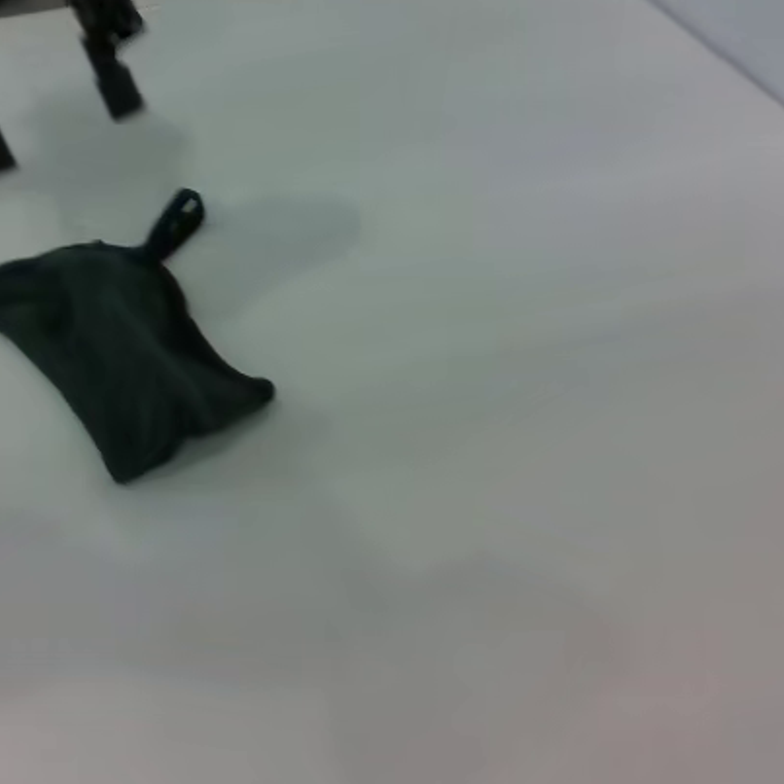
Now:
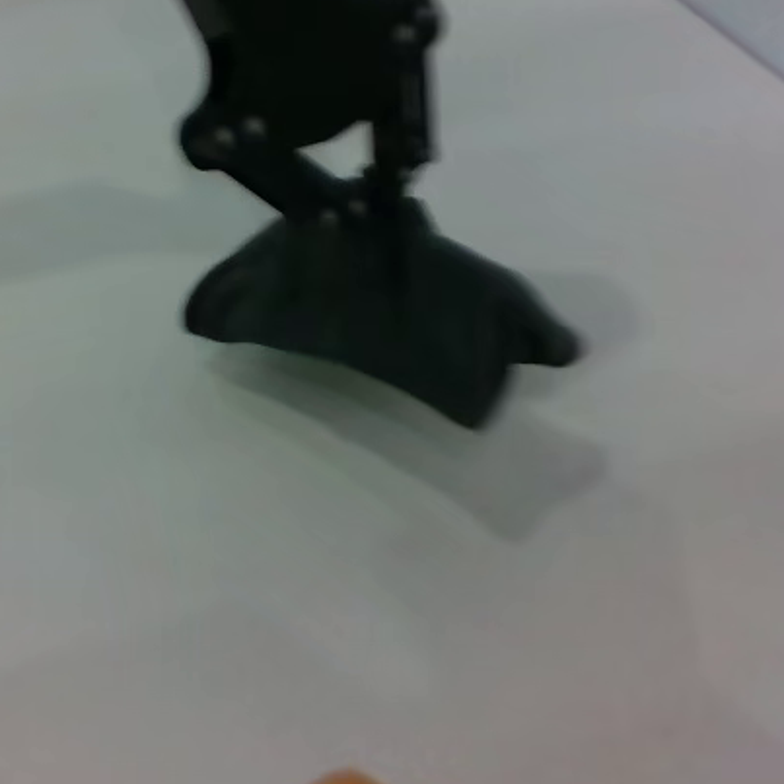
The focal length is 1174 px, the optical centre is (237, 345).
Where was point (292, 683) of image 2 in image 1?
[323, 714]
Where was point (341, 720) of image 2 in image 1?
[370, 751]
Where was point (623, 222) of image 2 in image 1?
[648, 262]
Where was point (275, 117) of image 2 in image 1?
moved
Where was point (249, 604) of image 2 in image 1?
[282, 635]
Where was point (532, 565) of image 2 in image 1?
[556, 600]
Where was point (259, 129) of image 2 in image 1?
moved
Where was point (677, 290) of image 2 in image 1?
[701, 330]
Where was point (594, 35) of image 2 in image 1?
[620, 75]
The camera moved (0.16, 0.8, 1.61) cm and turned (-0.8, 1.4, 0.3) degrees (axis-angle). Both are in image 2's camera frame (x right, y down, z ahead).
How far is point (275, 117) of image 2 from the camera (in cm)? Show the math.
Match in image 1: it moved, so can't triangulate
Depth by eye ≈ 34.3 cm
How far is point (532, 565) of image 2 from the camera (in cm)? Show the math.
Match in image 1: (556, 600)
Lens distortion: small
With the camera's turn undone = (556, 600) rotated by (0.8, -1.4, -0.3) degrees = (526, 580)
Parallax in y = 580 − 565 = 15 px
Pixels from centre = 580 − 345 = 235 px
Depth = (focal length × move down − pixels from centre × move ahead) / parallax = (1174 × 0.8 − 235 × 1.61) / 15 = (939.2 − 378.35) / 15 = 560.85 / 15 = 37.4 cm
